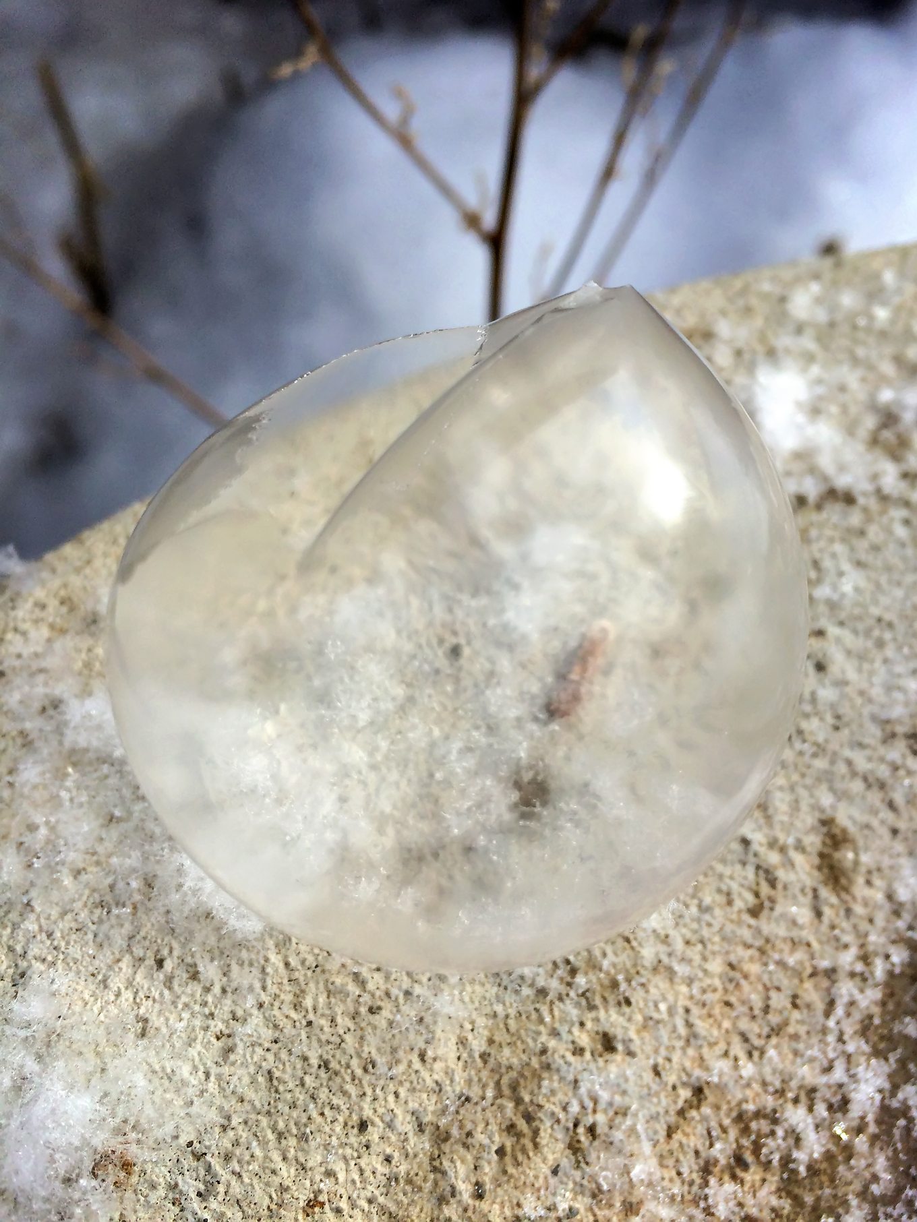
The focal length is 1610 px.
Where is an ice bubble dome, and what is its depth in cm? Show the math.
Position in the image: (464, 637)
Edge pixels: (166, 823), (768, 456)
Apparent size = √((768 - 166)² + (823 - 456)²) = 705 px
Actual size ≈ 6.6 cm
Distance from the camera = focal length × actual size / apparent size = 1610 × 6.6 / 705 = 15.1 cm
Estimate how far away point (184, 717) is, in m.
0.155
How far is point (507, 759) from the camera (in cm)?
14.9
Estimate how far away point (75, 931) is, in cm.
19.2
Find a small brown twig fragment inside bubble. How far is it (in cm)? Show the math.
Position in the image: (580, 671)
Edge pixels: (551, 720), (607, 620)
Apparent size = √((607 - 551)² + (720 - 620)²) = 115 px
Actual size ≈ 1.0 cm
Distance from the camera = focal length × actual size / apparent size = 1610 × 1.0 / 115 = 14.0 cm
